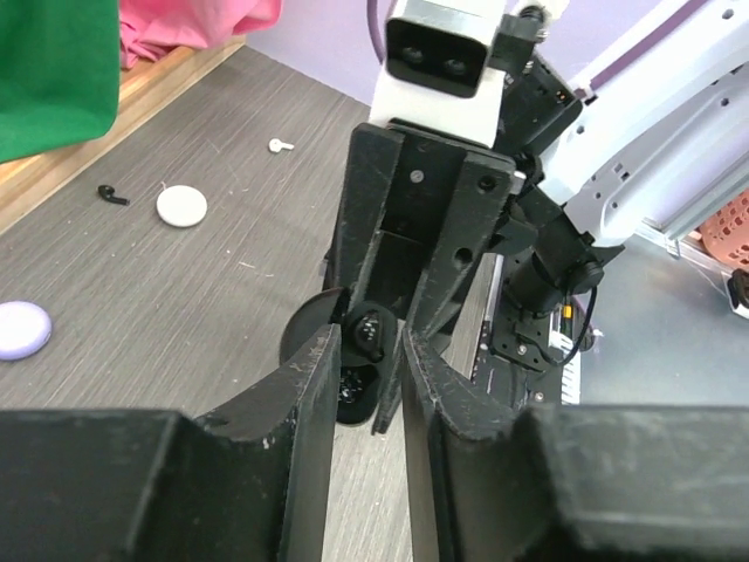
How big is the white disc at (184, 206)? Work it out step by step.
Actual size: about 4.8 cm
Edge pixels: (157, 206), (206, 206)
Apparent size = 206 - 157 = 49 px
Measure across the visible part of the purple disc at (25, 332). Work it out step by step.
Actual size: about 4.4 cm
Edge pixels: (25, 302), (25, 356)
Apparent size = 356 - 302 = 54 px
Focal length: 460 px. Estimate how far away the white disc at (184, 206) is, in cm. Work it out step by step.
Depth = focal length * actual size / apparent size = 460 * 4.8 / 49 = 45.1 cm
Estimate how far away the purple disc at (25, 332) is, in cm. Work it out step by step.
Depth = focal length * actual size / apparent size = 460 * 4.4 / 54 = 37.5 cm
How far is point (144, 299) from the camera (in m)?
0.424
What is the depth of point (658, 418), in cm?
3.5
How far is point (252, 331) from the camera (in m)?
0.439
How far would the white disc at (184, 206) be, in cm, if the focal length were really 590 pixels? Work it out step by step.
Depth = focal length * actual size / apparent size = 590 * 4.8 / 49 = 57.8 cm
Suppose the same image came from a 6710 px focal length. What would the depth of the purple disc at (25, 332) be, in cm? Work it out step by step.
Depth = focal length * actual size / apparent size = 6710 * 4.4 / 54 = 546.7 cm
